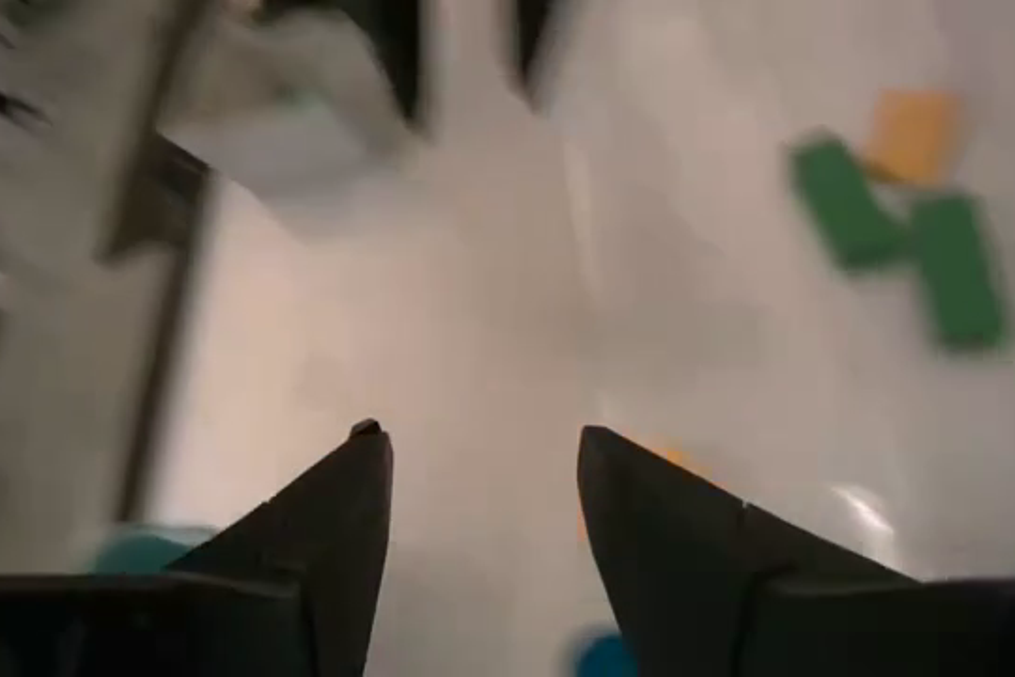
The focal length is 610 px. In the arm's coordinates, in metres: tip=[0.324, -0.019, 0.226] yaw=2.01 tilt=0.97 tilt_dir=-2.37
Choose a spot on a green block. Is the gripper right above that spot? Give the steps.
Green block: pixel (859, 228)
Going straight down, the gripper lands at: (665, 609)
Offset right in the picture ≈ 0.126 m
Offset up in the picture ≈ 0.160 m
Picture right, in the arm's axes = (cos(yaw), sin(yaw)) = (cos(2.01), sin(2.01)) = (-0.425, 0.905)
Picture up, in the arm's axes = (-sin(yaw), cos(yaw)) = (-0.905, -0.425)
Move = offset right × picture right + offset up × picture up = 0.126 × (-0.425, 0.905) + 0.160 × (-0.905, -0.425) = (-0.198, 0.046) m
Goal = tip + move = (0.324, -0.019) + (-0.198, 0.046) = (0.126, 0.027) m
Length of the move = √((-0.198)² + 0.046²) = 0.203 m
Lined up (within 0.02 m)? 0.203 ≥ 0.02, so no
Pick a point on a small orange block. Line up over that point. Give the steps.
Small orange block: pixel (918, 115)
Going straight down, the gripper lands at: (665, 609)
Offset right in the picture ≈ 0.170 m
Offset up in the picture ≈ 0.218 m
Picture right, in the arm's axes = (cos(yaw), sin(yaw)) = (cos(2.01), sin(2.01)) = (-0.425, 0.905)
Picture up, in the arm's axes = (-sin(yaw), cos(yaw)) = (-0.905, -0.425)
Move = offset right × picture right + offset up × picture up = 0.170 × (-0.425, 0.905) + 0.218 × (-0.905, -0.425) = (-0.270, 0.061) m
Goal = tip + move = (0.324, -0.019) + (-0.270, 0.061) = (0.054, 0.042) m
Length of the move = √((-0.270)² + 0.061²) = 0.277 m
Already lined up (within 0.02 m)? 0.277 ≥ 0.02, so no
